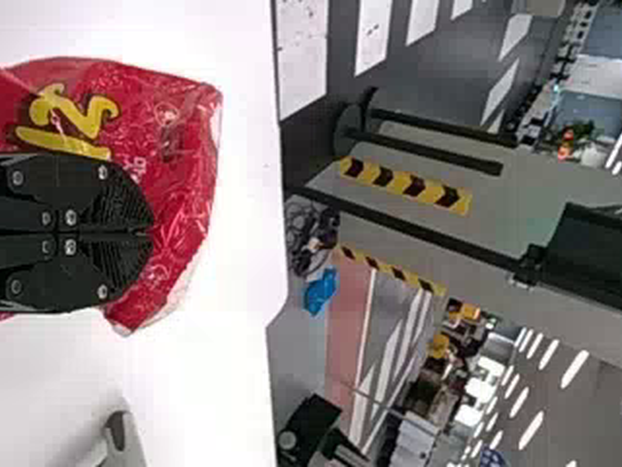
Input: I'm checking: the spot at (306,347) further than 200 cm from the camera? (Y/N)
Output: Y
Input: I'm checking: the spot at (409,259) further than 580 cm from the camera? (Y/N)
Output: N
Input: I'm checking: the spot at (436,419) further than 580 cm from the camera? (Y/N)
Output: Y
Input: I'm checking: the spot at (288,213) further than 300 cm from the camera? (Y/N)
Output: N
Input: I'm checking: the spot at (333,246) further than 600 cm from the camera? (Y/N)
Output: N
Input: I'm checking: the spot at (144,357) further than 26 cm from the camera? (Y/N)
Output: Y
